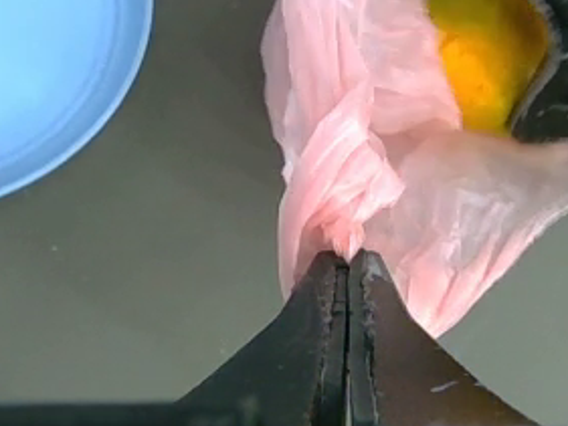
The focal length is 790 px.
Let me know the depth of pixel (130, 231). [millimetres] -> It's roughly 367 mm from the lens.
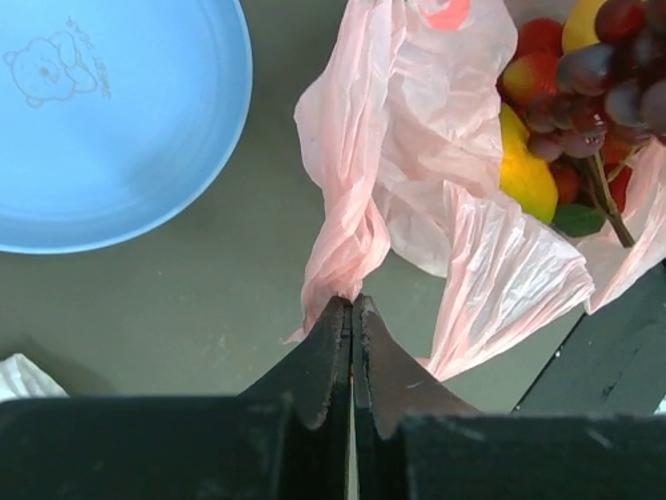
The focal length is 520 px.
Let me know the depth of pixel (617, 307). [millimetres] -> It's roughly 421 mm from the lens.
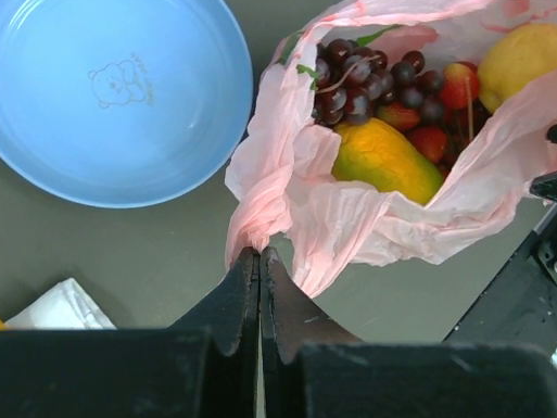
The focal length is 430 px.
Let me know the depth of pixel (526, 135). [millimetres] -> It's roughly 308 mm from the lens.
